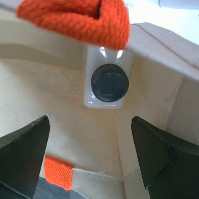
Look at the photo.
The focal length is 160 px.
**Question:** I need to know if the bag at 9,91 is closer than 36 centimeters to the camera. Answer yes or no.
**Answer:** Yes.

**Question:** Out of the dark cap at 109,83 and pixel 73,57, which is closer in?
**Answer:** The dark cap at 109,83.

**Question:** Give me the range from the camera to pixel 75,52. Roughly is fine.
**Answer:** 30 centimeters.

